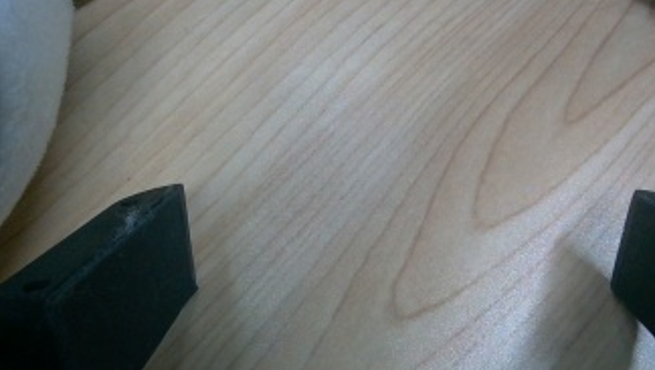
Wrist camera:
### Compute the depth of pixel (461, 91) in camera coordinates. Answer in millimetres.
115 millimetres.

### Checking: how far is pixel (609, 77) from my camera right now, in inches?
4 inches.

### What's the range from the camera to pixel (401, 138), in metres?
0.11 metres.

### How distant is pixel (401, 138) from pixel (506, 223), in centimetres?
3 centimetres.

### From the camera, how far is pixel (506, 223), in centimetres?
10 centimetres.

